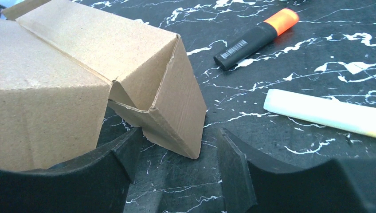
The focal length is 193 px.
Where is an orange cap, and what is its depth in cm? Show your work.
Position in the image: (282, 21)
Edge pixels: (272, 27), (295, 12)
Apparent size = √((295 - 272)² + (27 - 12)²) = 27 px
True size ≈ 3.2 cm
Distance from the camera = focal length · true size / apparent size = 193 · 3.2 / 27 = 22.9 cm
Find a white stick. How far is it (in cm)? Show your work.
Position in the image: (319, 113)
Edge pixels: (318, 124), (325, 98)
Apparent size = √((325 - 318)² + (124 - 98)²) = 27 px
True size ≈ 2.3 cm
Distance from the camera = focal length · true size / apparent size = 193 · 2.3 / 27 = 16.4 cm
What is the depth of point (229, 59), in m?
0.213
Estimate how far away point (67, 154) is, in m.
0.090
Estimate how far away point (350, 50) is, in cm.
19.8
